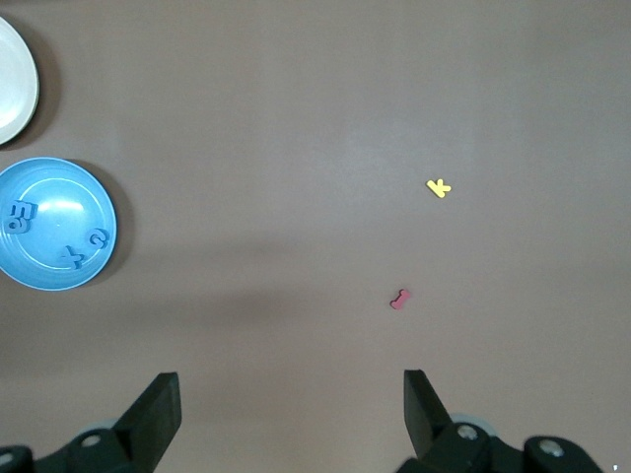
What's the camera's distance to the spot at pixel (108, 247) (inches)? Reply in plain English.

Depth: 22.5in.

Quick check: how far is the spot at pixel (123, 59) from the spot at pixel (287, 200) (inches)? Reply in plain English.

About 12.7in.

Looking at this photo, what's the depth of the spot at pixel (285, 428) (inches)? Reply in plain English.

24.6in, roughly.

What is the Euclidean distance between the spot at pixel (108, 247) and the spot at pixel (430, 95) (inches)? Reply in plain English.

It comes to 21.2in.

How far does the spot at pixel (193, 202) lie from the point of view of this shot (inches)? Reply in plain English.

Depth: 23.1in.

